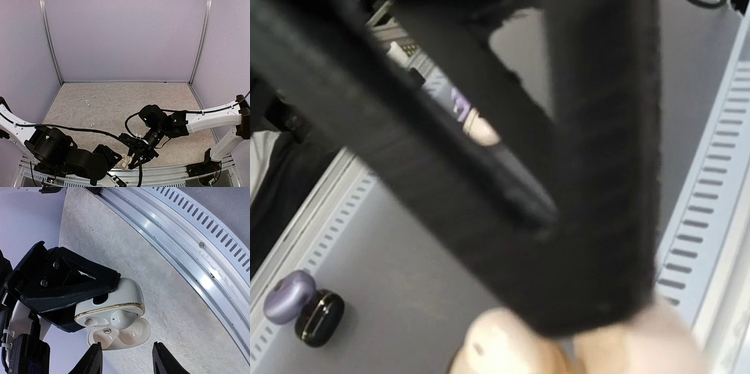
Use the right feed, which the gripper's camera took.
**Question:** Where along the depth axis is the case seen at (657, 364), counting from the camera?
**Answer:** 8.3 centimetres

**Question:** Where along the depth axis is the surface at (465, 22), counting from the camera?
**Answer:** 10.7 centimetres

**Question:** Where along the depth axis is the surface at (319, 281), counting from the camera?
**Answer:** 47.8 centimetres

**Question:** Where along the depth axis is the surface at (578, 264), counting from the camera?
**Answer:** 5.5 centimetres

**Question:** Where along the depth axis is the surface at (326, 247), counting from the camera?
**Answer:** 50.8 centimetres

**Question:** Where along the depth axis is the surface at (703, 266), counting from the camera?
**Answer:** 27.9 centimetres

